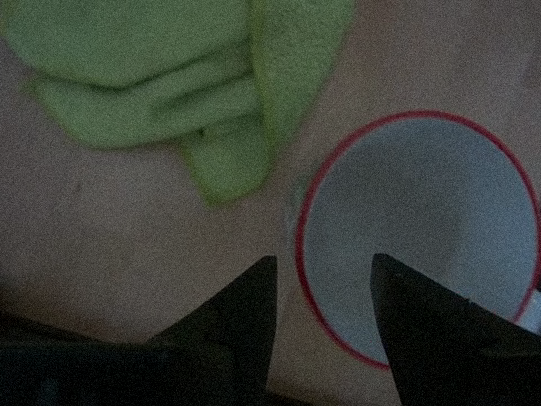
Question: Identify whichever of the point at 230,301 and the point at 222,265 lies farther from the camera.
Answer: the point at 222,265

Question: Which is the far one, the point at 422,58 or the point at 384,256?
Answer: the point at 422,58

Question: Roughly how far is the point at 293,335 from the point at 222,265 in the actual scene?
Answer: about 0.061 m

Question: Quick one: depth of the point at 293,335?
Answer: about 0.218 m

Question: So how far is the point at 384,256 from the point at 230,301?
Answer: about 0.049 m

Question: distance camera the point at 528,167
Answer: about 0.232 m

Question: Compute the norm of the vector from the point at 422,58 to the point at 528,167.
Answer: about 0.101 m

